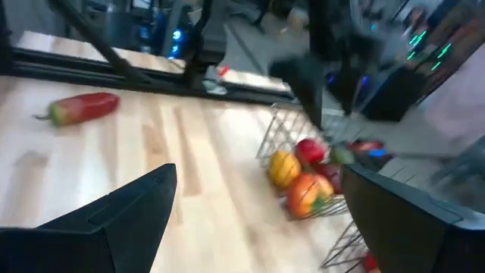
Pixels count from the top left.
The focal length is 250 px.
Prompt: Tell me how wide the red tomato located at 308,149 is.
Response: Around 0.064 metres.

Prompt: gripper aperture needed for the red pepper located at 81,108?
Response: Around 0.045 metres.

